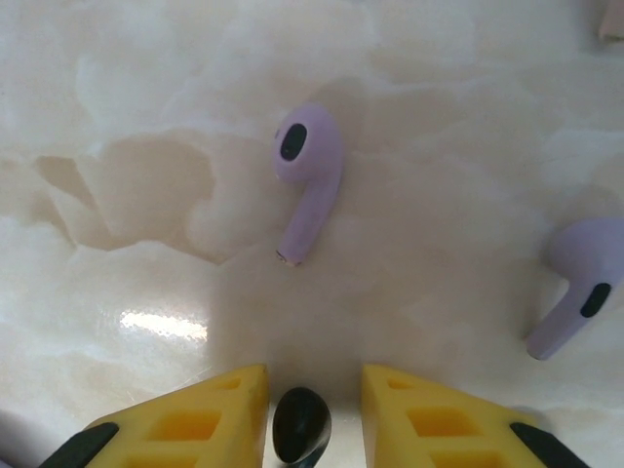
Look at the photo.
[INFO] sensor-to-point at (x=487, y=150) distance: 0.08 m
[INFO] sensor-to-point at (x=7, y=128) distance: 0.08 m
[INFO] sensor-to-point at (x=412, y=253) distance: 0.08 m
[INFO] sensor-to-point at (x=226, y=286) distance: 0.09 m
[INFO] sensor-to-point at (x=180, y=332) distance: 0.09 m
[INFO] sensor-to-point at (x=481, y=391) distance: 0.09 m
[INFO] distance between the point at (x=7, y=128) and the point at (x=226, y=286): 0.06 m
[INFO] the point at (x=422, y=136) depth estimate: 0.08 m
